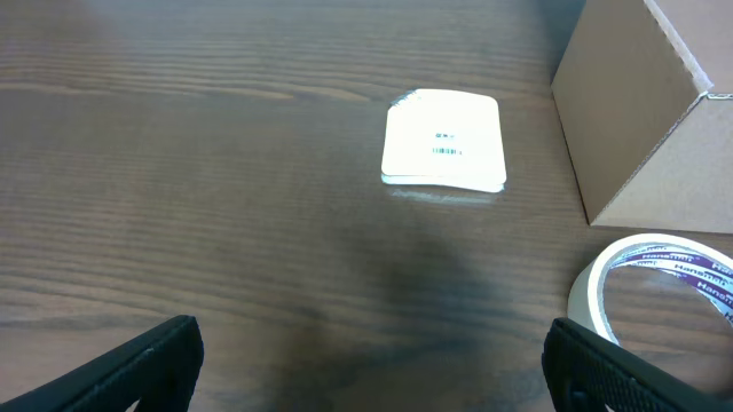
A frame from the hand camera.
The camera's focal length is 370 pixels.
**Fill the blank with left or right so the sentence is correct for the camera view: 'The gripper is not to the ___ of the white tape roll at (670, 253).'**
right

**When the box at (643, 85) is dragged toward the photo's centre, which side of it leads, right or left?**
left

